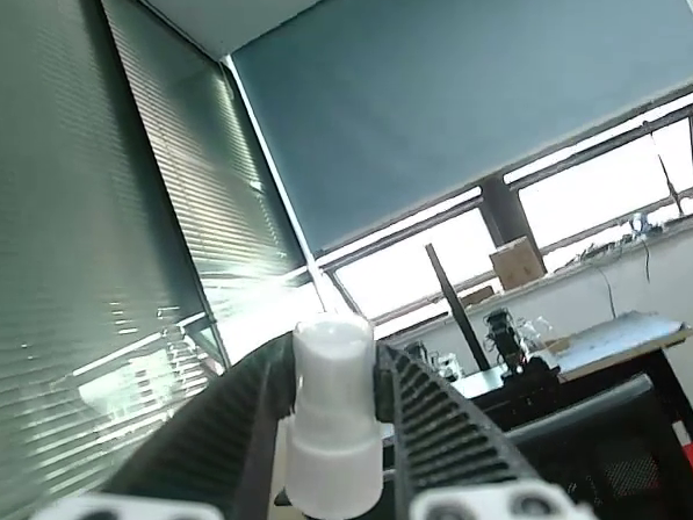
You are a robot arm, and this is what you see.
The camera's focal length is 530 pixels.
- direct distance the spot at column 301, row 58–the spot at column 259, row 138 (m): 0.32
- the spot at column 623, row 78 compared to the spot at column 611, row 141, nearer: spot at column 623, row 78
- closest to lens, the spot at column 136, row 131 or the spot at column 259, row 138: spot at column 136, row 131
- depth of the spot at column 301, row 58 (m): 1.88
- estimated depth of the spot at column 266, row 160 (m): 1.90
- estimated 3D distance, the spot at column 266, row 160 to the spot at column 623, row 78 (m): 1.20
